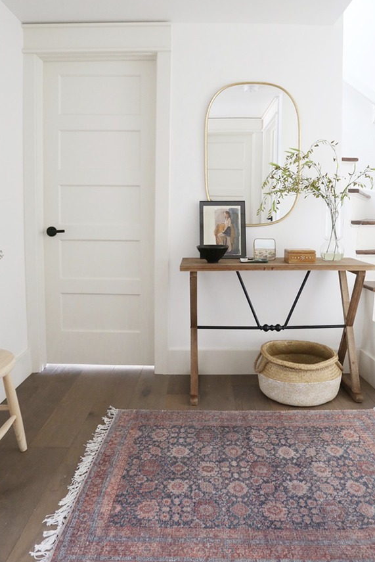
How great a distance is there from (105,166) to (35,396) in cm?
151

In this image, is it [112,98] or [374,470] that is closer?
[374,470]

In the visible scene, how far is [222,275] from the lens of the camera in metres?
2.74

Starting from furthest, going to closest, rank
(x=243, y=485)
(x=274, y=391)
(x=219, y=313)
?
1. (x=219, y=313)
2. (x=274, y=391)
3. (x=243, y=485)

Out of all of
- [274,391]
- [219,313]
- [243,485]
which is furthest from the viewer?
[219,313]

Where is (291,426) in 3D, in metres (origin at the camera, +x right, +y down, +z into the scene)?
(0.53, 0.72, 2.12)

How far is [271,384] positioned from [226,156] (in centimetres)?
141

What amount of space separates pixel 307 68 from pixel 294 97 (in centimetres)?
20

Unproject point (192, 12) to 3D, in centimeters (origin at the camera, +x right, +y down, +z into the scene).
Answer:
(3, -164, 235)

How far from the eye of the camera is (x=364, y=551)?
139cm

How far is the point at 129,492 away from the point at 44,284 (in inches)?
63.7

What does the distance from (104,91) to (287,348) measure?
2.09m

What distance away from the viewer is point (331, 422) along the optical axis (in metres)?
2.16

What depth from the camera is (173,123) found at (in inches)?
101

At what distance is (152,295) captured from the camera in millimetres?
2846

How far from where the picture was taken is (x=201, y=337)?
2.83 metres

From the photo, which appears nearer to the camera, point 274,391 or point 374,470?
point 374,470

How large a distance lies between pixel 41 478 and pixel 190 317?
3.60 feet

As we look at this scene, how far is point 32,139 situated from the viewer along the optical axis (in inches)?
103

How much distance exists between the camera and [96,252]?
2829 mm

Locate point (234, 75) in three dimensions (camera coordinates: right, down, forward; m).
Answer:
(0.30, -1.32, 2.51)

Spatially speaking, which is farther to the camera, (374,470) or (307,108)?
(307,108)

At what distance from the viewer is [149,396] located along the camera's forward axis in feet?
8.26
